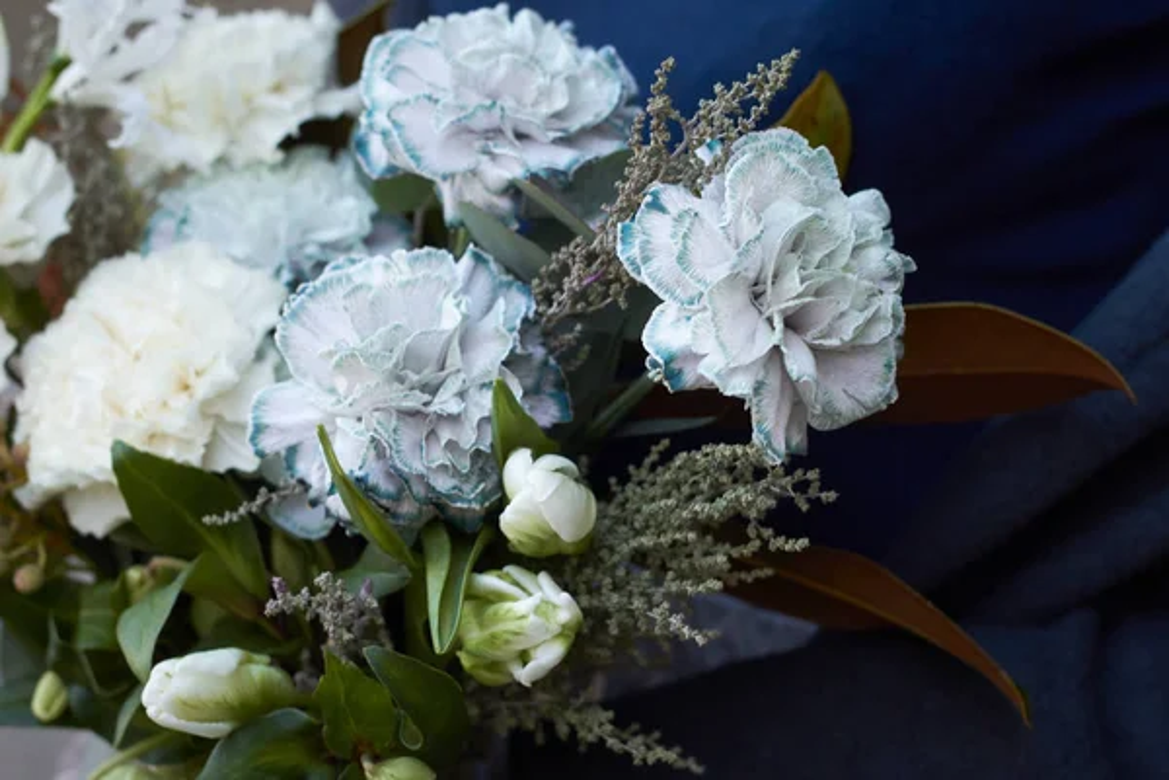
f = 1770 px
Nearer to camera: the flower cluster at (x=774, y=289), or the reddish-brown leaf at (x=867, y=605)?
flower cluster
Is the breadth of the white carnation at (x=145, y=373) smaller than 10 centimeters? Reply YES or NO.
YES.
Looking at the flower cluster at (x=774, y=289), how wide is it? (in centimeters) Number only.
6.2
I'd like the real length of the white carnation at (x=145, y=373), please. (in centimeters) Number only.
8.9
